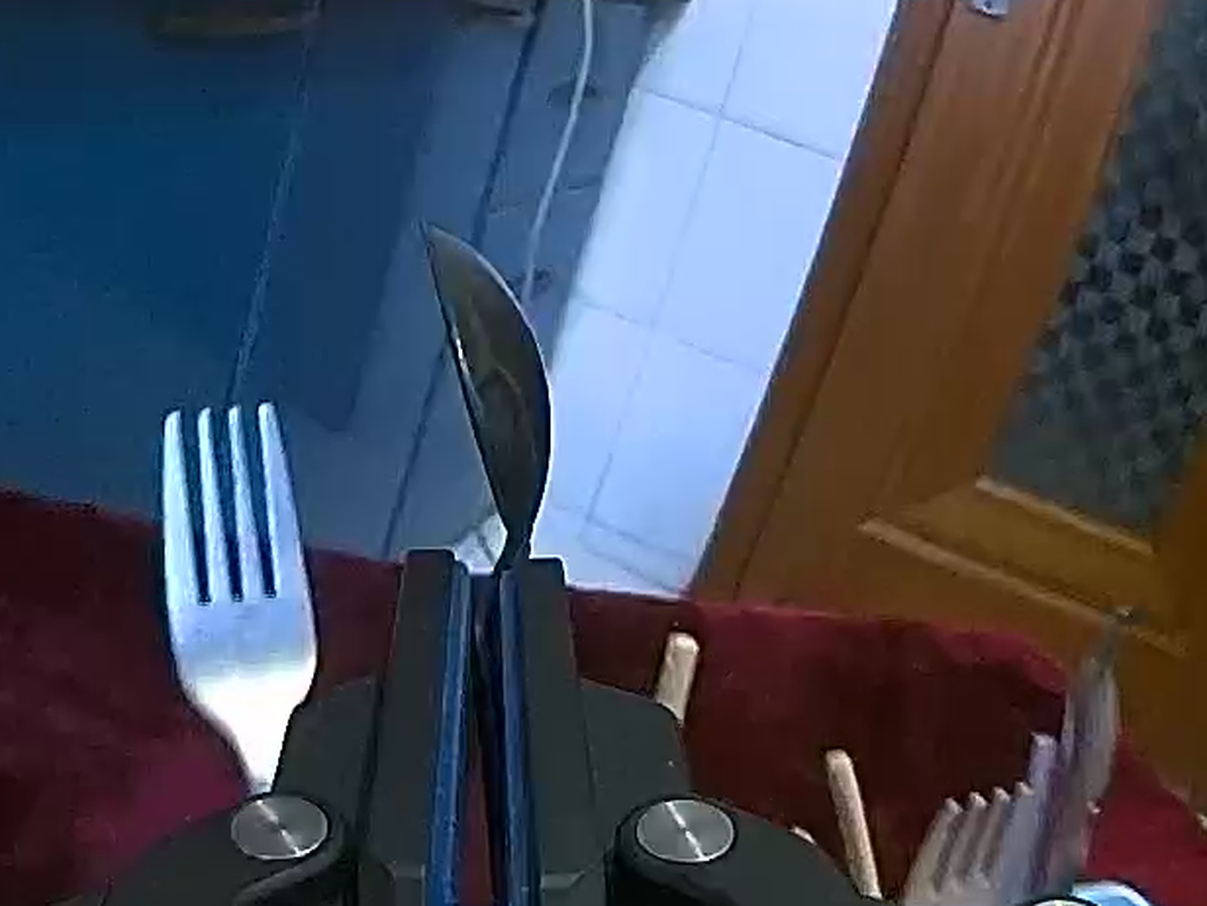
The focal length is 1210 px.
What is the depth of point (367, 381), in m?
1.13
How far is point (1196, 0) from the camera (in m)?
1.22
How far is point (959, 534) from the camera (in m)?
1.45
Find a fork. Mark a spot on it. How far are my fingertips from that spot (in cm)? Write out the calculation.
Where the fingertips would meet: at (491, 588), depth ≈ 13.1 cm
Fork: at (232, 538), depth ≈ 20.3 cm
Ahead = object depth − fingertip depth = 20.3 − 13.1 = 7.2 cm
Right of the fingertips ≈ -4.5 cm
Down from the fingertips ≈ 1.1 cm
Distance = √(ahead² + right² + down²) = √(7.2² + (-4.5)² + 1.1²) = 8.6 cm
